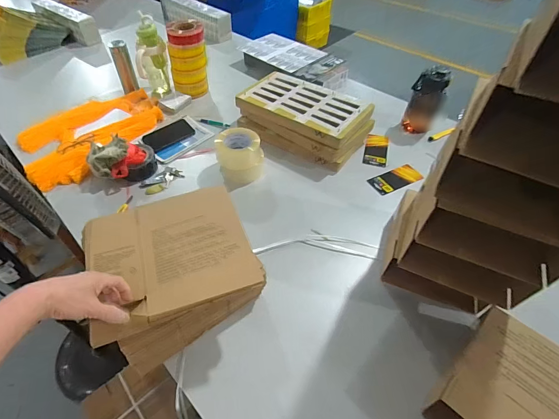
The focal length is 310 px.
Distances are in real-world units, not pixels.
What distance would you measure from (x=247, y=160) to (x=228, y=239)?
1.216ft

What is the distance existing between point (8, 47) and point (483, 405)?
6.272 ft

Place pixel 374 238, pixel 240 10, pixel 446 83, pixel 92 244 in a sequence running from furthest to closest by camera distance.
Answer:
pixel 240 10
pixel 446 83
pixel 374 238
pixel 92 244

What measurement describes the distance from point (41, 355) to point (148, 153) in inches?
40.67

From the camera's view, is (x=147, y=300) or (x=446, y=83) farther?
(x=446, y=83)

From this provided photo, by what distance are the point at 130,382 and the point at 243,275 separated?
83.6cm

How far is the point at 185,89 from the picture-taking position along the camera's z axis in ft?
3.745

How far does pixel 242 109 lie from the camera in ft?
3.318

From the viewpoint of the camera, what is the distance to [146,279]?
1.681 feet

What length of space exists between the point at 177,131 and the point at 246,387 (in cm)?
78.7

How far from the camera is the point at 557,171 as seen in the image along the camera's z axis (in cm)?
47.0

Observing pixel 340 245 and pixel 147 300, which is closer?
pixel 147 300

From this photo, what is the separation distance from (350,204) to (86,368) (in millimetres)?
1253

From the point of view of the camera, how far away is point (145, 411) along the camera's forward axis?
105.2cm

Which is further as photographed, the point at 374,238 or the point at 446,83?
the point at 446,83

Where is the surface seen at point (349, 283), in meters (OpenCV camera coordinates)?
(0.148, 0.159, 0.698)

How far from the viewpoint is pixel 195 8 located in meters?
1.453

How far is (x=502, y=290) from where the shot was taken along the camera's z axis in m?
0.618

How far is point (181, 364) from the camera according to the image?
577mm

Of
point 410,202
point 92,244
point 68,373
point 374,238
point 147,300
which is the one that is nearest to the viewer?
point 147,300

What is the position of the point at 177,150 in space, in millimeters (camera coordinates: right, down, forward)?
(-326, -187, 968)

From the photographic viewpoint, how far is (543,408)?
1.632 feet

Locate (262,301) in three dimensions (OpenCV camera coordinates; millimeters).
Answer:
(-38, 192, 660)
